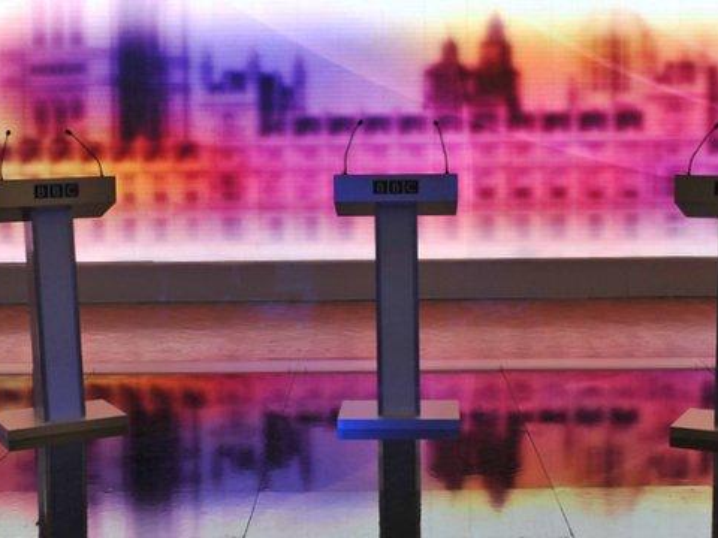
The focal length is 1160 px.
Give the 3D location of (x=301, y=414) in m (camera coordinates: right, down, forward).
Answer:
(-0.25, 0.64, 5.12)

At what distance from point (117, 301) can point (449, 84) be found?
117 inches

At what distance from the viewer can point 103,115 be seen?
874cm

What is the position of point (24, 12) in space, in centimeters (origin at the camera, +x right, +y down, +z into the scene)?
(-246, -189, 861)

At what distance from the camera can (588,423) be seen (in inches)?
192

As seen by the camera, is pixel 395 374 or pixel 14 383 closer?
pixel 395 374

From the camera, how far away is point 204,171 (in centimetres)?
878

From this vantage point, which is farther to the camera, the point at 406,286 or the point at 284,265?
the point at 284,265

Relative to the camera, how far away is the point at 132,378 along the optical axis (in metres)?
5.93

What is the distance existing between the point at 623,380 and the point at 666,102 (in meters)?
3.55

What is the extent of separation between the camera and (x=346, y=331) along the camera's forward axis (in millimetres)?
7486

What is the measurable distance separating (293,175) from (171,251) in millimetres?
1097

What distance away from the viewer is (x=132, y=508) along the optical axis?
3821 millimetres

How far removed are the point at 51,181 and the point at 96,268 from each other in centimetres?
431

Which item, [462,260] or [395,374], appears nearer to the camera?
[395,374]

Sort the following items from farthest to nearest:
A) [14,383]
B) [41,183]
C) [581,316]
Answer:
[581,316] > [14,383] > [41,183]

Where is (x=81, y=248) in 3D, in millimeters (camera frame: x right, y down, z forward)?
(-2102, -153, 8845)

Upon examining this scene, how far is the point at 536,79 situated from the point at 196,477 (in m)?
5.34

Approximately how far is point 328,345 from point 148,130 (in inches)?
107

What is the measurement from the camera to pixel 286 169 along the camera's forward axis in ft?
28.7

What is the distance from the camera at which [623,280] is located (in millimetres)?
8642

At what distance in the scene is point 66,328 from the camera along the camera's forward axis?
461 centimetres

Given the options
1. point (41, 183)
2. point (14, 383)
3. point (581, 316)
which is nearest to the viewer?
point (41, 183)
